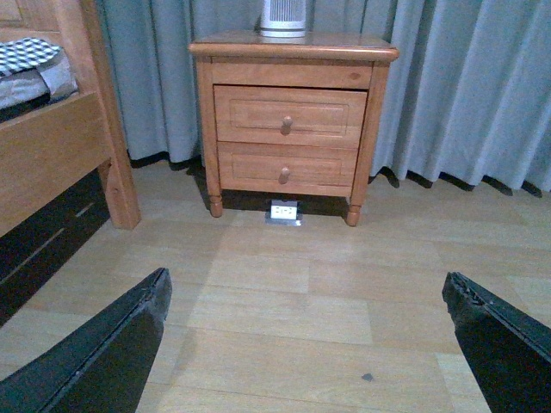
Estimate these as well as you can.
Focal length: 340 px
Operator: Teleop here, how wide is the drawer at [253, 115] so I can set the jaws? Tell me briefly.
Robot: Somewhere near 13.8 centimeters.
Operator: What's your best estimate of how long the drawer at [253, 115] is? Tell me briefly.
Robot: around 36.7 centimeters
